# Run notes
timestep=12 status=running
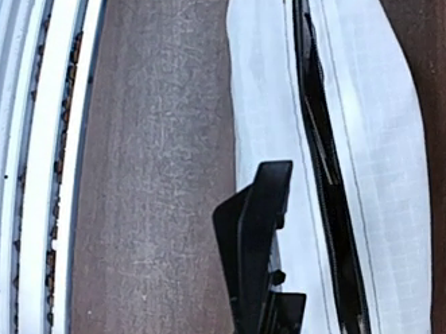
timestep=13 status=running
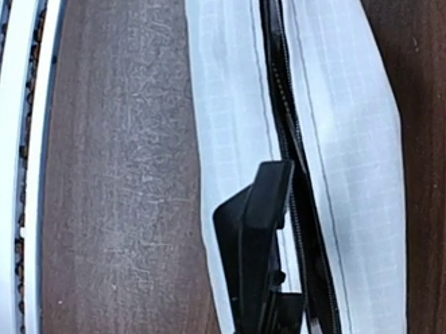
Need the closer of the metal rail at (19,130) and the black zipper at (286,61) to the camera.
the black zipper
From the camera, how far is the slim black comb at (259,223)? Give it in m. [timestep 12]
approx. 0.100 meters
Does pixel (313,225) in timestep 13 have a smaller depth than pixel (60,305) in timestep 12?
yes
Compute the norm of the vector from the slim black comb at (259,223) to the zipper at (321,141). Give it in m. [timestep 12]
approx. 0.069 meters
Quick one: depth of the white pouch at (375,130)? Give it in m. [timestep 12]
approx. 0.161 meters
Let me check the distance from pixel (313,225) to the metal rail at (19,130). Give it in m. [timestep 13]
approx. 0.207 meters
